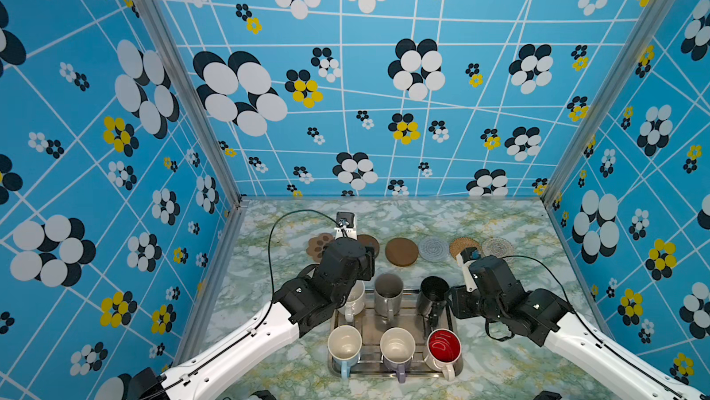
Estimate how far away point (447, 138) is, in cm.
107.9
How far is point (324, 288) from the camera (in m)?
0.55
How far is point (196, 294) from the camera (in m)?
1.03
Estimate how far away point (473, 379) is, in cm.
82.7
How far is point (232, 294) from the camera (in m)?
0.98
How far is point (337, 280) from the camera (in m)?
0.55
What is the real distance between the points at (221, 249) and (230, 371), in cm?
79.0
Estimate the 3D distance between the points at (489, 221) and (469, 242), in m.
0.14
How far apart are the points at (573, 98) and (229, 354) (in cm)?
109.5
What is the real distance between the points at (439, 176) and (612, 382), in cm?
85.5
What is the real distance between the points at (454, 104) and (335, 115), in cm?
36.3
